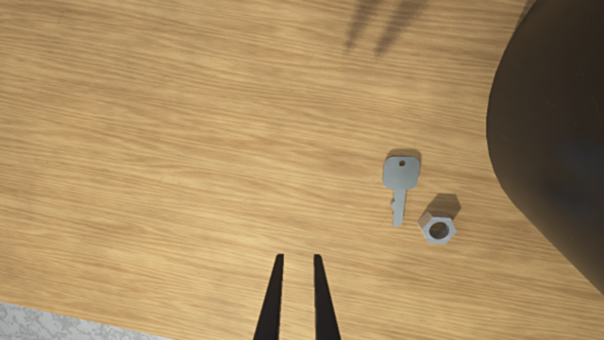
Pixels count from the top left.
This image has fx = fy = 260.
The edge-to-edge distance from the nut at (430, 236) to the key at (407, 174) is 1.1 cm.
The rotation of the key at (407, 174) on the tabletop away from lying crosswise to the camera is 90 deg.
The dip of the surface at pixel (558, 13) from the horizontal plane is 80 deg.
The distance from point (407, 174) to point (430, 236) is 4.5 cm.
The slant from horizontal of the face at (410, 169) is 1 deg.
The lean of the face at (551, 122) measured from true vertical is 9 deg.
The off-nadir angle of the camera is 17 deg.
